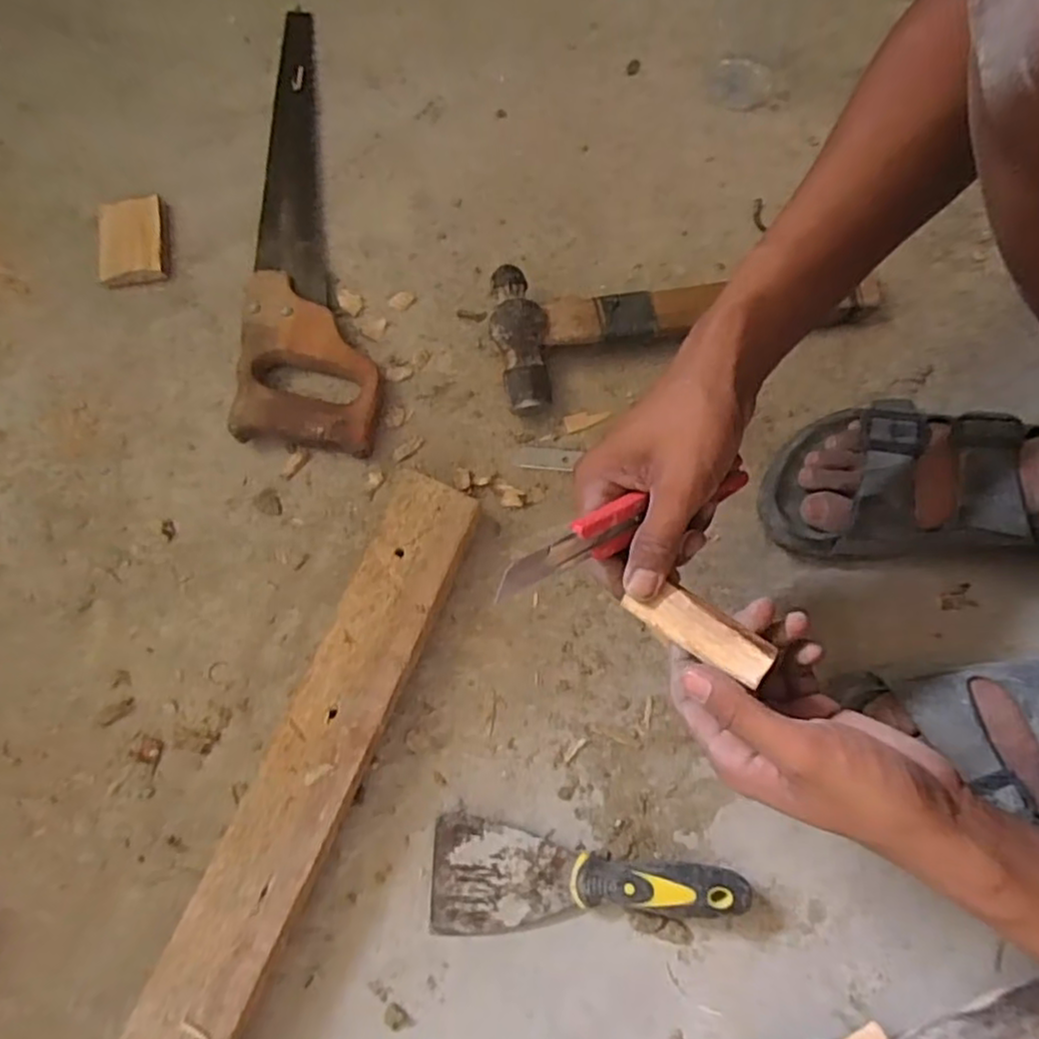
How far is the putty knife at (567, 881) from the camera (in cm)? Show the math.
Edges: (431, 871), (753, 892)
Real size parallel to the image plane: about 20.5 cm
Apparent size = sqrt((753 - 431)^2 + (892 - 871)^2) = 323 px
Focal length: about 660 px
Depth = focal length * real size / apparent size = 660 * 20.5 / 323 = 41.9 cm
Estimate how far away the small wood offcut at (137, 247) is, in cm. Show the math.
Edges: (132, 197), (132, 285)
Real size parallel to the image plane: about 7.3 cm
Apparent size = 285 - 197 = 88 px
Depth = focal length * real size / apparent size = 660 * 7.3 / 88 = 54.8 cm
